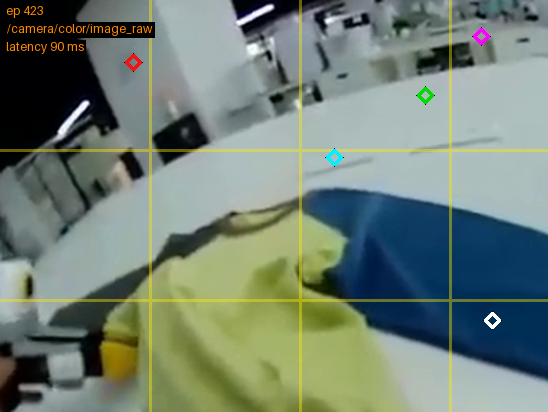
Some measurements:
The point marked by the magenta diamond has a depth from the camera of one hundred eighty-four centimetres.
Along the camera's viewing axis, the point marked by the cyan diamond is fifty-five centimetres out.
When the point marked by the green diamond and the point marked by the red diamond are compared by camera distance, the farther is the point marked by the red diamond.
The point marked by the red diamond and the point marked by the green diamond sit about two hundred seventy-nine centimetres from each other.
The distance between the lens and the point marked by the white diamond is seventeen centimetres.
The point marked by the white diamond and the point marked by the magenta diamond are two hundred thirty-three centimetres apart.
